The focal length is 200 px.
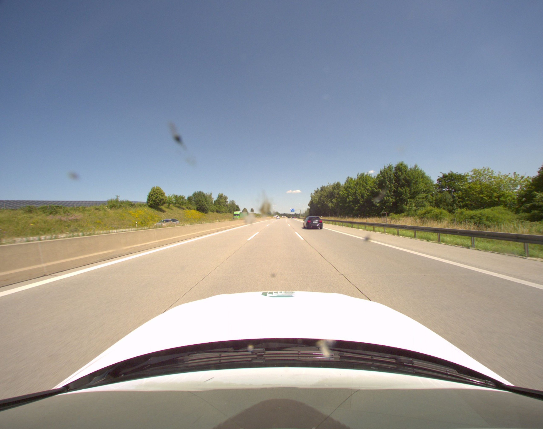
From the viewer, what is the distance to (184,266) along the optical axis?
6.28 meters

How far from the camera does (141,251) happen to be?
30.2 ft

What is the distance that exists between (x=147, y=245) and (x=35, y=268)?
4.45m

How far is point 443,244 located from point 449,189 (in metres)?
40.8

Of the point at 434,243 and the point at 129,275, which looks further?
the point at 434,243

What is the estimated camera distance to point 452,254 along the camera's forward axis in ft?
24.6

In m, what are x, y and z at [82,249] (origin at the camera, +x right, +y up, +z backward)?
(-6.06, -1.11, -6.69)

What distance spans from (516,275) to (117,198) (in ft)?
199

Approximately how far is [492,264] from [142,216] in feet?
187

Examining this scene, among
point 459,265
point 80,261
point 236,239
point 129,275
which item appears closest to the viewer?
point 129,275

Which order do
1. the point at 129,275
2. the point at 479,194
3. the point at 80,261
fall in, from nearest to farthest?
the point at 129,275
the point at 80,261
the point at 479,194

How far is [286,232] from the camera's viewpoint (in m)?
19.0

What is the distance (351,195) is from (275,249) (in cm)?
4417

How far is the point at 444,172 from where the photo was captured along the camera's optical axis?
140 feet

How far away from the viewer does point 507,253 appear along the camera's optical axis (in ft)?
25.0

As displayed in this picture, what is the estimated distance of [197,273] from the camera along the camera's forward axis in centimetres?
554

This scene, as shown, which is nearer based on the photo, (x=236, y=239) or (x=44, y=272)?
(x=44, y=272)

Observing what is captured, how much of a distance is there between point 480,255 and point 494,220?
14.9m

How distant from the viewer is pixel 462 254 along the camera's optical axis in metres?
7.61

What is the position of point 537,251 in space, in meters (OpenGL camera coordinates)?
(10.23, -1.41, -7.67)

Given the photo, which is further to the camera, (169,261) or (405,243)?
(405,243)

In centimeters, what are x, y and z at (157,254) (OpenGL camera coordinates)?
(-461, -161, -843)

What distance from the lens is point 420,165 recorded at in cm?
4100
